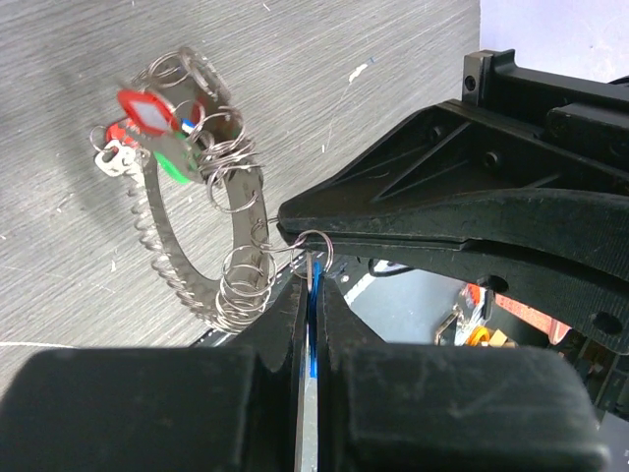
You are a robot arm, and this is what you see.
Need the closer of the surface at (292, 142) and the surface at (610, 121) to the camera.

The surface at (610, 121).

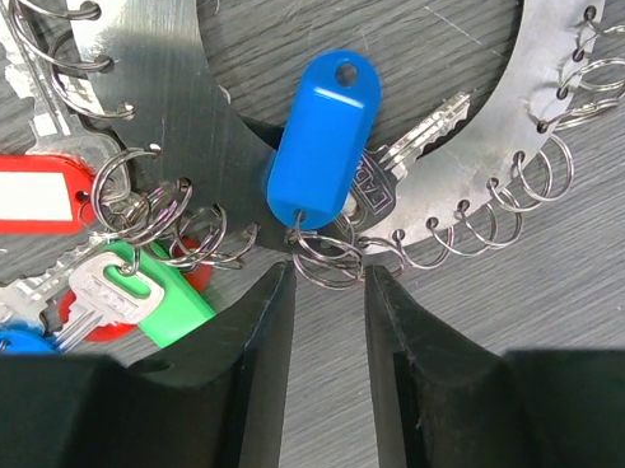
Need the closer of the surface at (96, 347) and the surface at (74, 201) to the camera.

The surface at (74, 201).

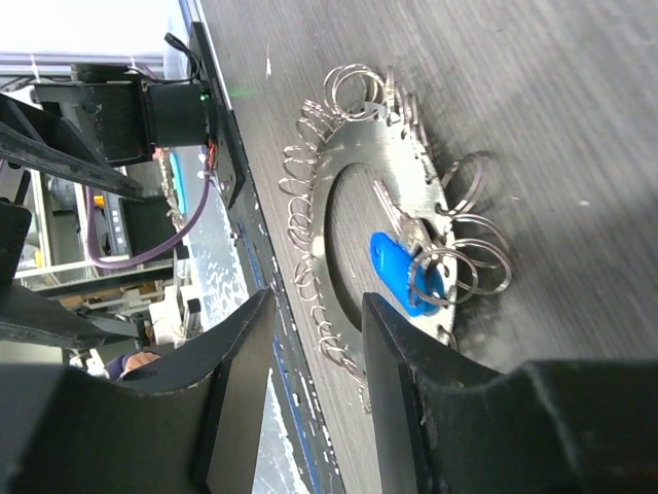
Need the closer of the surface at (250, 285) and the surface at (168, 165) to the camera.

The surface at (250, 285).

